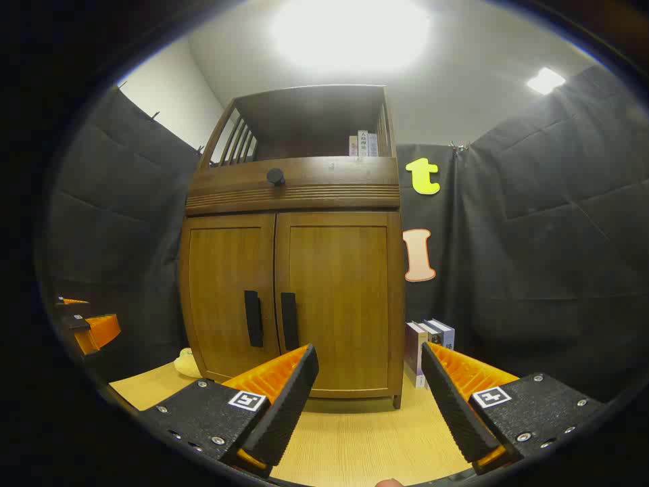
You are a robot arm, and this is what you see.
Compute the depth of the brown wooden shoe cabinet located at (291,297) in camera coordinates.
42.1 centimeters
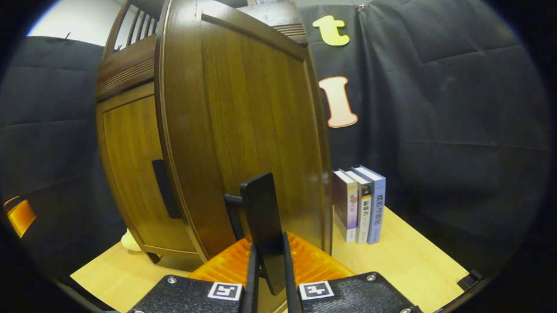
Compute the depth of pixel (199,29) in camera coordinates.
12.1 centimeters
